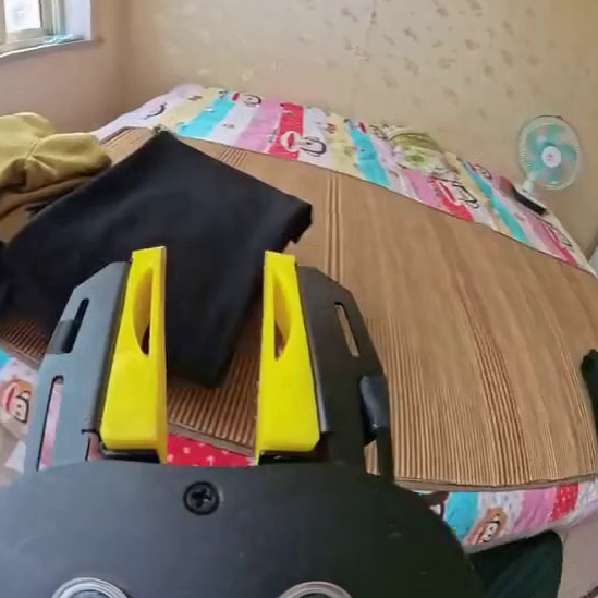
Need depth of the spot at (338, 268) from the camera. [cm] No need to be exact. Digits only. 74
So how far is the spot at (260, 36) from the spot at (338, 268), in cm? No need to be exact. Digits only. 171
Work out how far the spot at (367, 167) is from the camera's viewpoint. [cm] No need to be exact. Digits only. 128
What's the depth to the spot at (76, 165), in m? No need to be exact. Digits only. 0.37
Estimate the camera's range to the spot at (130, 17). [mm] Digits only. 1290
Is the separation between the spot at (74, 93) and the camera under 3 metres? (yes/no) yes
